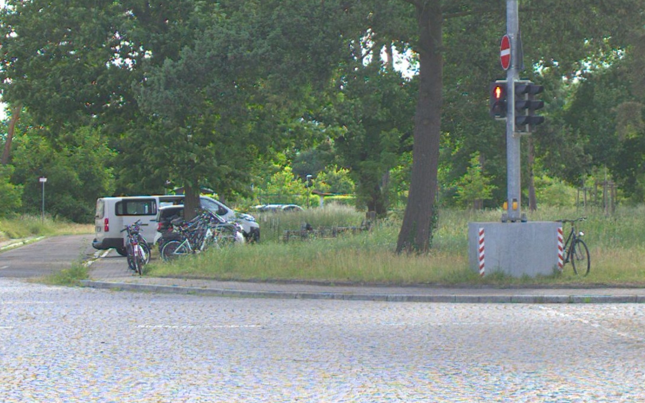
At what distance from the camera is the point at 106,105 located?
55127mm

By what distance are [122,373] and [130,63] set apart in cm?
3596

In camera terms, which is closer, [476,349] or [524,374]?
[524,374]

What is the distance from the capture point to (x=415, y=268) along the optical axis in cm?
3694

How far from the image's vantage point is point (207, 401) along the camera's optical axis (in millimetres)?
15318

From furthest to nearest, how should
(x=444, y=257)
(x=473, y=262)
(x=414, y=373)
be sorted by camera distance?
(x=444, y=257) → (x=473, y=262) → (x=414, y=373)

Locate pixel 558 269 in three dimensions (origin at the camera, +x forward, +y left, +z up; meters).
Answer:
(34.51, -3.96, -1.13)

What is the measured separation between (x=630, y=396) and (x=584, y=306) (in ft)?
40.2

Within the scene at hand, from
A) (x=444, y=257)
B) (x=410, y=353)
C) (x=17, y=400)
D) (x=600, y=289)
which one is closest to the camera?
(x=17, y=400)

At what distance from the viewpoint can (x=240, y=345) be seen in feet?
70.9

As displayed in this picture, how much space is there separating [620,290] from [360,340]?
11.9 meters

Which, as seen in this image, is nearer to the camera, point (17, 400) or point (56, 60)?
point (17, 400)

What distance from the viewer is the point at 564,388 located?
16782mm

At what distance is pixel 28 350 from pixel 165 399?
5670mm

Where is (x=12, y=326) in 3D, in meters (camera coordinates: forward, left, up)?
(24.80, 3.79, -1.52)

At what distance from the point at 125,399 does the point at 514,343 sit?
24.2ft

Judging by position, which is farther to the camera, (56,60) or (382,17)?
(56,60)

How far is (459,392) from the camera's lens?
53.2 feet

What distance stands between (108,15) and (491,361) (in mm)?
33680

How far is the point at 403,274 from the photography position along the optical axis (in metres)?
35.9

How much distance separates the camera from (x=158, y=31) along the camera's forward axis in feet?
168

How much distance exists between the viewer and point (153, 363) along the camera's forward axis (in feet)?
62.1

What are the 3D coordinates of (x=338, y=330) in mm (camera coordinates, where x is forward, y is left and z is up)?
(23917, -190, -1500)
